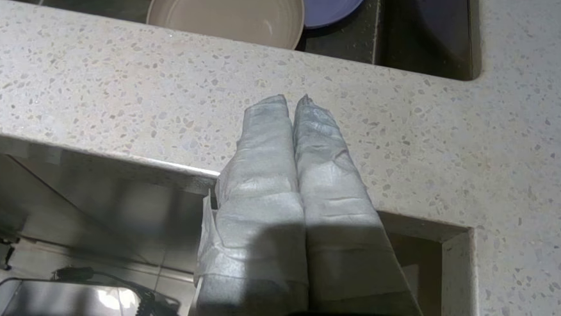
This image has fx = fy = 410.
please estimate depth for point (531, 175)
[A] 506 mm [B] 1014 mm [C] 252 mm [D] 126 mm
C

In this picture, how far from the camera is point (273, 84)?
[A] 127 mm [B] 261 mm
B

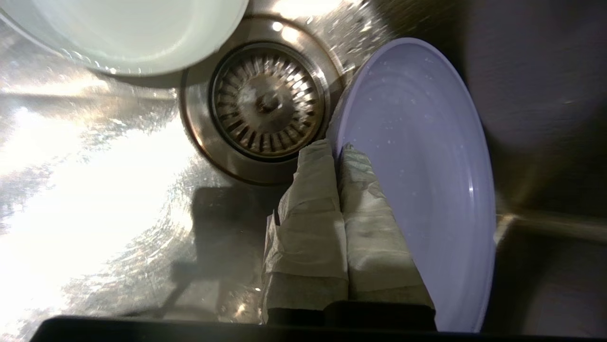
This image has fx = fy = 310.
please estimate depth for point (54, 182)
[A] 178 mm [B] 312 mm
A

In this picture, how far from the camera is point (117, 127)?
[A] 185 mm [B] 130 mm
A

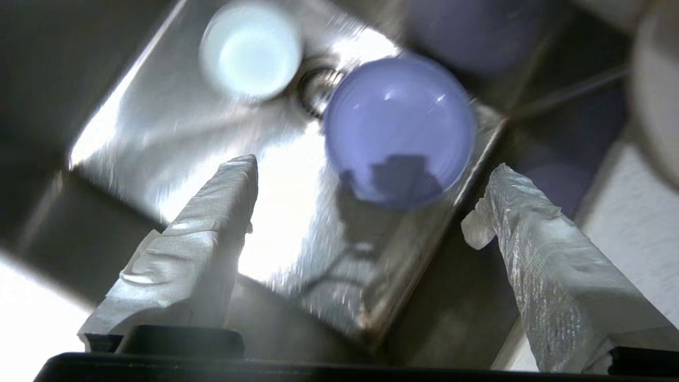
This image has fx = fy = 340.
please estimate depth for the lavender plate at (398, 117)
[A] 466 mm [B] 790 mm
A

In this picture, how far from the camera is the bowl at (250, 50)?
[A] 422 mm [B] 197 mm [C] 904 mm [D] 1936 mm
A

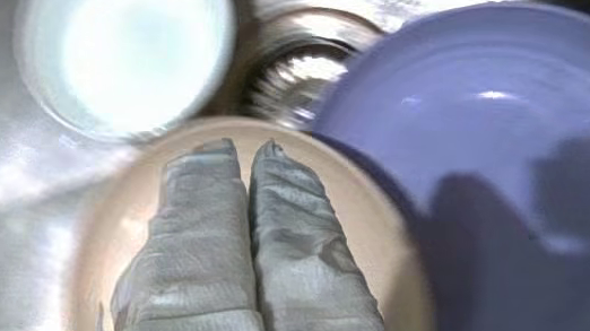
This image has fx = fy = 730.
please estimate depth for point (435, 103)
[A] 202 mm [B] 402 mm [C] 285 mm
B

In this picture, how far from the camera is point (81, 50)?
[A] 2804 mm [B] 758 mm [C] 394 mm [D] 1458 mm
C

